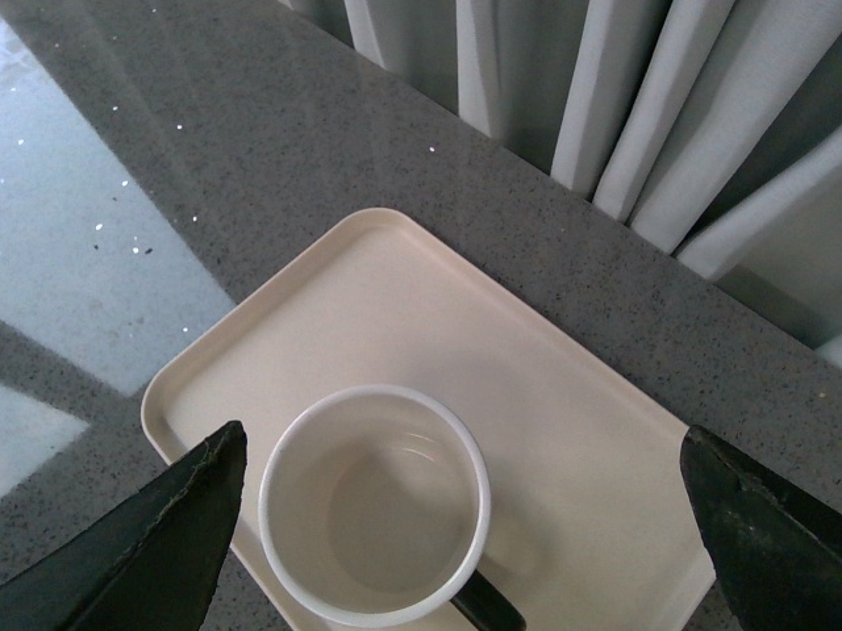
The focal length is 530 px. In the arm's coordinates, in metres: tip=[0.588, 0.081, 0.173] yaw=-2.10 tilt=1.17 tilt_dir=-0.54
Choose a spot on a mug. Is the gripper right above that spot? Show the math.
Mug: at (375, 500)
Where the gripper would land: (417, 599)
Offset right in the image ≈ -0.024 m
Offset up in the image ≈ 0.052 m
Image right, in the arm's axes = (cos(yaw), sin(yaw)) = (cos(-2.10), sin(-2.10)) = (-0.505, -0.863)
Image up, in the arm's axes = (-sin(yaw), cos(yaw)) = (0.863, -0.505)
Move = offset right * image right + offset up * image up = -0.024 * (-0.505, -0.863) + 0.052 * (0.863, -0.505) = (0.057, -0.006) m
New position = tip + move = (0.588, 0.081) + (0.057, -0.006) = (0.645, 0.075) m
Length of the move = sqrt(0.057^2 + (-0.006)^2) = 0.057 m
Lined up (within 0.02 m)? 0.057 >= 0.02, so no
